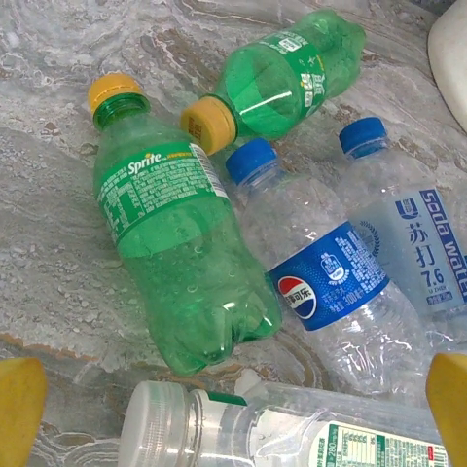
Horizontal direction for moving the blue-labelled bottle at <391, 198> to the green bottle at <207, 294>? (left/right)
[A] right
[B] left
[B] left
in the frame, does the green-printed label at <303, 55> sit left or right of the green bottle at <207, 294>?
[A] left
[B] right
[B] right
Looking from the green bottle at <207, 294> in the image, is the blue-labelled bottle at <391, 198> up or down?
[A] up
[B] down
[A] up
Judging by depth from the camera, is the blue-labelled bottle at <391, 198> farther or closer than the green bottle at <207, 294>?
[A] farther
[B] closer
[A] farther
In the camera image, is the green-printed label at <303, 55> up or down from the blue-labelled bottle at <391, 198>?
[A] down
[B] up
[B] up
